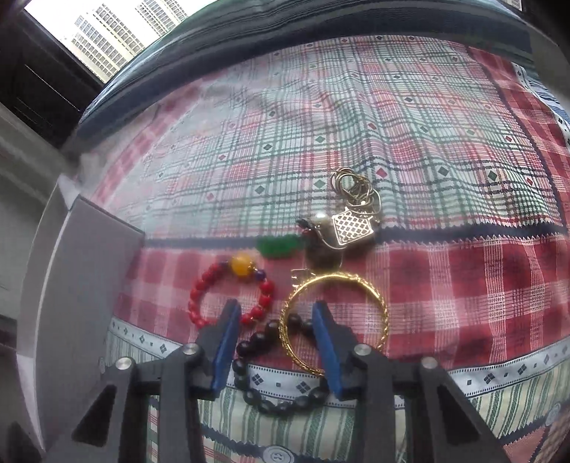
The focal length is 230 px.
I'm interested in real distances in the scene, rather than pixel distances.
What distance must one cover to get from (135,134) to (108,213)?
0.999 ft

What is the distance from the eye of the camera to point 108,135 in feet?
1.51

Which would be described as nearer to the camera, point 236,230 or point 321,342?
point 321,342

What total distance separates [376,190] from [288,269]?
0.09 meters

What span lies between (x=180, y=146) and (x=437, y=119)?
315 millimetres

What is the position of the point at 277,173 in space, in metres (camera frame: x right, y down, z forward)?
(-0.006, -0.052, 0.199)

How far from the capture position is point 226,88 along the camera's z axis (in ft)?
0.95

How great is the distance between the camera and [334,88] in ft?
0.71

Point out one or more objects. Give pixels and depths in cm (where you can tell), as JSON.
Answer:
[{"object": "red bead bracelet", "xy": [230, 292]}, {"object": "gold lattice pendant", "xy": [354, 225], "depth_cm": 14.7}, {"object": "black bead bracelet", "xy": [272, 378]}, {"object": "gold bangle", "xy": [335, 315]}]

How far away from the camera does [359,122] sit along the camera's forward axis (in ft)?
0.61

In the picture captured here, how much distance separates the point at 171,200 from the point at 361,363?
24.5cm

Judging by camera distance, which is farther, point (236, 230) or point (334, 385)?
point (236, 230)

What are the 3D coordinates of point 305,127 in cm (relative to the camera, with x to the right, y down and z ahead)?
(2.1, -10.4, 21.2)

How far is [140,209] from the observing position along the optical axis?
25.8 cm

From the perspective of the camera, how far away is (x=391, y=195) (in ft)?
0.50

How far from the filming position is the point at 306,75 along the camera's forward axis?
250mm

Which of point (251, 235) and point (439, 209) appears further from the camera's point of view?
point (251, 235)

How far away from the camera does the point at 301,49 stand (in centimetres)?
26.6
